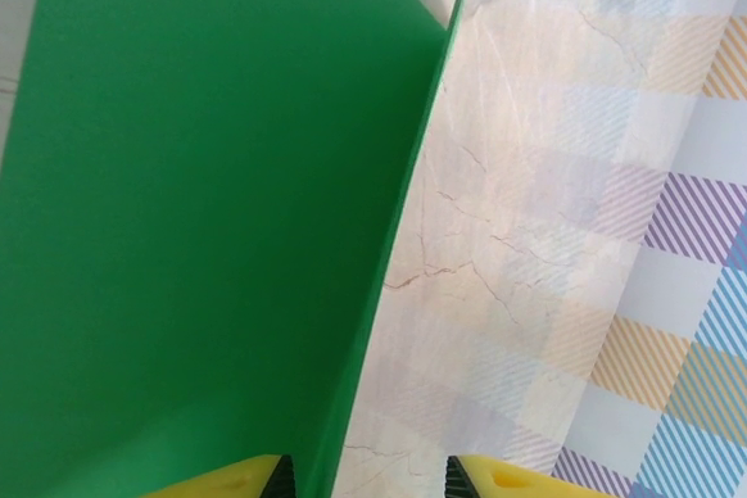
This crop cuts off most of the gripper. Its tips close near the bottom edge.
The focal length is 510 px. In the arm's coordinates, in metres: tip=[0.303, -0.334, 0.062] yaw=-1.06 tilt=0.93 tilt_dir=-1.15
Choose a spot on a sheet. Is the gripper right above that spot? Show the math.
Sheet: at (191, 236)
Where the gripper would land: (220, 388)
Offset right in the picture: about 0.000 m
Offset up in the picture: about 0.038 m
Picture right, in the arm's axes = (cos(yaw), sin(yaw)) = (cos(-1.06), sin(-1.06)) = (0.489, -0.872)
Picture up, in the arm's axes = (-sin(yaw), cos(yaw)) = (0.872, 0.489)
Move = offset right * picture right + offset up * picture up = 0.000 * (0.489, -0.872) + 0.038 * (0.872, 0.489) = (0.033, 0.019) m
New position = tip + move = (0.303, -0.334) + (0.033, 0.019) = (0.336, -0.315) m
Length of the move = sqrt(0.033^2 + 0.019^2) = 0.038 m
Lined up (within 0.02 m)? 0.038 >= 0.02, so no
